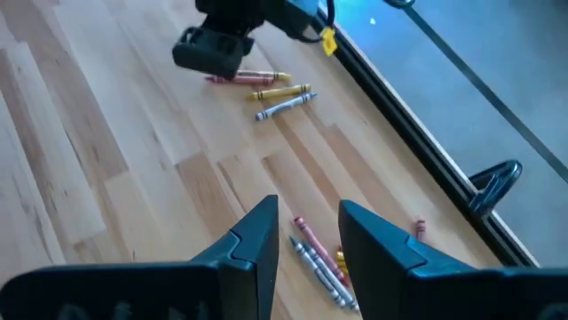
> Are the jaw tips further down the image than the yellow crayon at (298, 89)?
Yes
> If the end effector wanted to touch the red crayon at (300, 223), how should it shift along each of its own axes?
Right by 0.2 cm, down by 12.4 cm, forward by 18.3 cm
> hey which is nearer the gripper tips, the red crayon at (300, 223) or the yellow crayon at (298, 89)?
The red crayon
